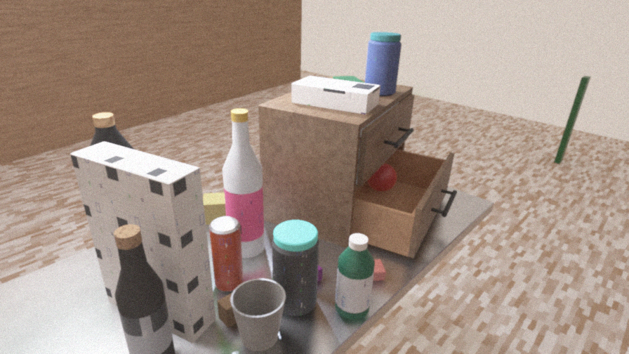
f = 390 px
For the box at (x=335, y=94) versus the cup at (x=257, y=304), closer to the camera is the cup.
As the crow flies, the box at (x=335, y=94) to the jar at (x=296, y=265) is thirty-six centimetres.
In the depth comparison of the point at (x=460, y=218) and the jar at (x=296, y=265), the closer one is the jar at (x=296, y=265).
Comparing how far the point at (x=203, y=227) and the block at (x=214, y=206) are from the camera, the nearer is the point at (x=203, y=227).
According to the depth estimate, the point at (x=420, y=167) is one hundred seven centimetres from the camera.
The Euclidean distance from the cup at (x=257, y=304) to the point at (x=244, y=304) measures two centimetres.
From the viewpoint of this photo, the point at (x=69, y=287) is seventy-two centimetres away.
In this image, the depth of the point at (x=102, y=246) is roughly sixty-three centimetres.
